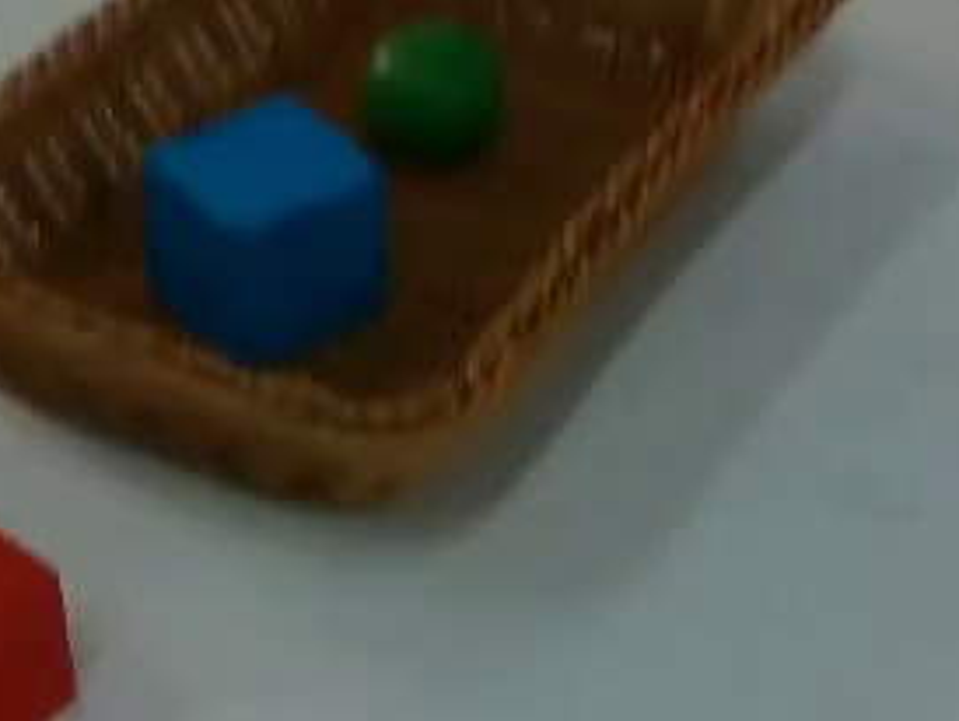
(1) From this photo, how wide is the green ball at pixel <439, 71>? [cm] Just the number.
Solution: 4.2
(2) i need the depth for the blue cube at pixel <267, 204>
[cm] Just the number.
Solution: 56.9
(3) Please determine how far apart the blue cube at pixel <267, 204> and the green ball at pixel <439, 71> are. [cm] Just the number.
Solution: 10.5
